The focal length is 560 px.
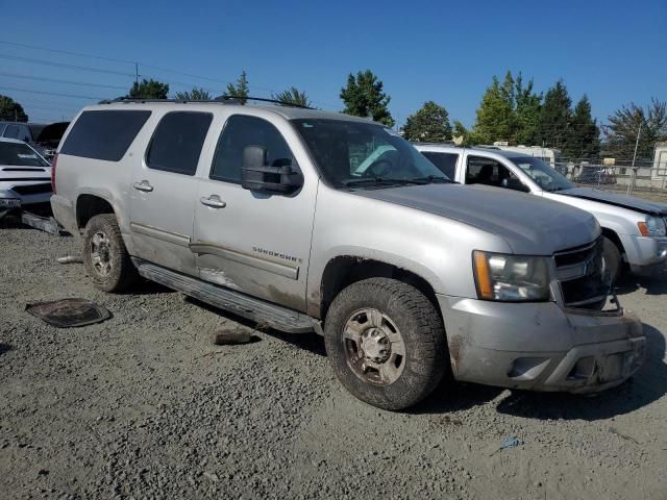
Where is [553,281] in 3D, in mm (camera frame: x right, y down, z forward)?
(1252, 181, 3201)

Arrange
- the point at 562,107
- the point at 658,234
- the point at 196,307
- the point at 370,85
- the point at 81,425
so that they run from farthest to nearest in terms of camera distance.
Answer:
the point at 562,107, the point at 370,85, the point at 658,234, the point at 196,307, the point at 81,425

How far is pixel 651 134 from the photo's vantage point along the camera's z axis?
44750mm

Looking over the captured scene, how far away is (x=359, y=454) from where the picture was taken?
3.08m

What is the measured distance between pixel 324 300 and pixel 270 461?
1.25 metres

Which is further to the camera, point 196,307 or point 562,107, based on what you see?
point 562,107

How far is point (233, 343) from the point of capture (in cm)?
456

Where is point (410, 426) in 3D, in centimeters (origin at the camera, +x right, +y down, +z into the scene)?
(46, 107, 340)

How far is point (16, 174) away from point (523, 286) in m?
9.10

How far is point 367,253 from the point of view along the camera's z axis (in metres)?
3.54

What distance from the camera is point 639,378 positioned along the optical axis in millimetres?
4215

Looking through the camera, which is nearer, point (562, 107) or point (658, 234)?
point (658, 234)

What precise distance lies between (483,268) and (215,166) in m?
2.42

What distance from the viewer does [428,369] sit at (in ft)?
10.8

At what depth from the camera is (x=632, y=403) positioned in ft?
12.5

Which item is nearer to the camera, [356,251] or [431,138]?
[356,251]

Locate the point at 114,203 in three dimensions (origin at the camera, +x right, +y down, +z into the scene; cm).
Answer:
(-210, -44, 541)

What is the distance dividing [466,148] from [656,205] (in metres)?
2.64

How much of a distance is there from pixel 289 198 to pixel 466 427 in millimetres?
1912

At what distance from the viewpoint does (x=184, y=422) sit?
3.29 metres

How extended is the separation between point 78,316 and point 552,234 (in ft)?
13.1

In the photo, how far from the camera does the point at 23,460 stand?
2844 mm

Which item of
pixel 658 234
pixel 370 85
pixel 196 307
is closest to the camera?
pixel 196 307
